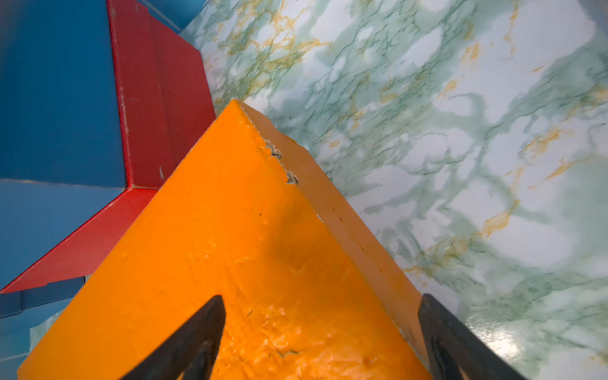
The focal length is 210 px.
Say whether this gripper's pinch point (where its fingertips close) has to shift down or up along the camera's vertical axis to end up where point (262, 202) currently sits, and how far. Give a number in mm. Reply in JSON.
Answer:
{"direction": "up", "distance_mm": 41}

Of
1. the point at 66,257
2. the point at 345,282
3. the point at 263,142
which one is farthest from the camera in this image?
the point at 66,257

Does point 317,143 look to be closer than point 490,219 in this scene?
No

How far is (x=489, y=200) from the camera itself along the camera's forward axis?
178 mm

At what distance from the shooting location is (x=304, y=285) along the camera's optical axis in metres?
0.11

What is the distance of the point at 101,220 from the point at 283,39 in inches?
11.18

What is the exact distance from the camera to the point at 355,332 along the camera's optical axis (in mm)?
102

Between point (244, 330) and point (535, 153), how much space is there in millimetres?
244

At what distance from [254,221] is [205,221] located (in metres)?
0.04

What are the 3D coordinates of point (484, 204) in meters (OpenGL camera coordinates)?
(0.141, -0.015, -0.179)

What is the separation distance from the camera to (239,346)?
0.401 ft

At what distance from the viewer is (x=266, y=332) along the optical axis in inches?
4.59

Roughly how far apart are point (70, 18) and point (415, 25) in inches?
12.90

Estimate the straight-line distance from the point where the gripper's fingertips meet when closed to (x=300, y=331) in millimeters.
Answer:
26

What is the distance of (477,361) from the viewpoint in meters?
0.06

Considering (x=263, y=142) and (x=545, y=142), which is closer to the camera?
(x=263, y=142)

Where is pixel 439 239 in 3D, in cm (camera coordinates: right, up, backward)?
(10.9, -4.4, -18.8)

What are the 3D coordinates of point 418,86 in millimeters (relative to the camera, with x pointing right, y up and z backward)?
(100, 91, -209)

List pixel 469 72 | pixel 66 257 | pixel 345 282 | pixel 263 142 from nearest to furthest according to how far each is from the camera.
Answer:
pixel 345 282
pixel 263 142
pixel 469 72
pixel 66 257

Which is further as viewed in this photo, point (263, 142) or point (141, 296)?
point (141, 296)

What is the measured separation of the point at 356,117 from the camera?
0.755ft

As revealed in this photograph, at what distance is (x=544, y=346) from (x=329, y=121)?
9.83 inches

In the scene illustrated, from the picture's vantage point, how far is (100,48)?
207 mm

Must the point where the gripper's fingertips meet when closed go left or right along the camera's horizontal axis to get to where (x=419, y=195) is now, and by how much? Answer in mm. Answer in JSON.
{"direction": "right", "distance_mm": 96}

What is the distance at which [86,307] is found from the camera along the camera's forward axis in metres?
0.20

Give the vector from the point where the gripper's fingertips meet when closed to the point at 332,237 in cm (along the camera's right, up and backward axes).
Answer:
(0.8, 2.5, -1.6)

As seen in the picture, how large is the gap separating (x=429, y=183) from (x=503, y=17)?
15.1 cm
